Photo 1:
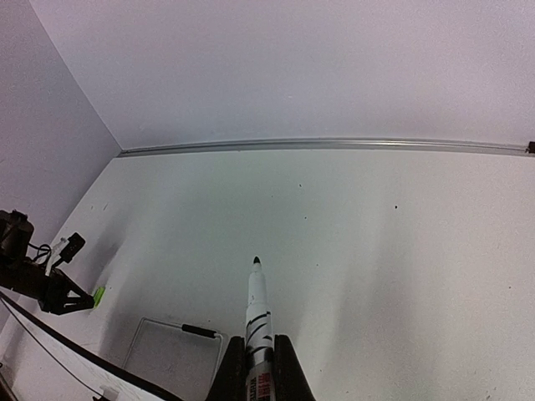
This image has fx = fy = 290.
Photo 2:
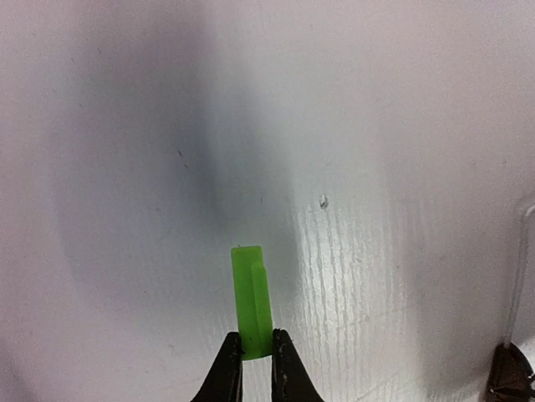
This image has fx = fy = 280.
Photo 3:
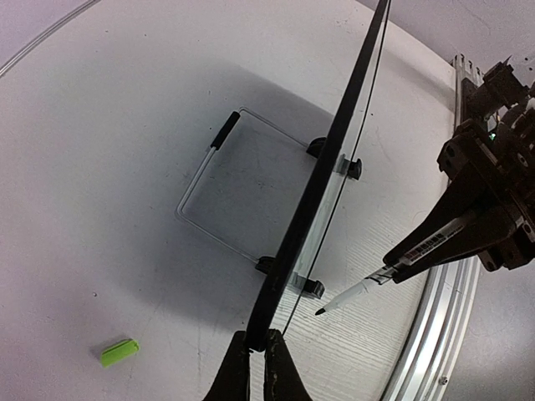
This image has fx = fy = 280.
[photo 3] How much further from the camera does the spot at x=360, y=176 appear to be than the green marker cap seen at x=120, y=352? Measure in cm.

13.1

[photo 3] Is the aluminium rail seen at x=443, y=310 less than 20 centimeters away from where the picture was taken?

no

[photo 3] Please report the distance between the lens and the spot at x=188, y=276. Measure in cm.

26.8

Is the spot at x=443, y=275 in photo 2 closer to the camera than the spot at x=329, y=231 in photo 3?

yes

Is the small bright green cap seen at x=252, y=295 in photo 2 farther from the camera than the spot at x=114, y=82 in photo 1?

no

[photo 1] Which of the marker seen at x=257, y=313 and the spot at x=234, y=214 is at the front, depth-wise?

marker seen at x=257, y=313

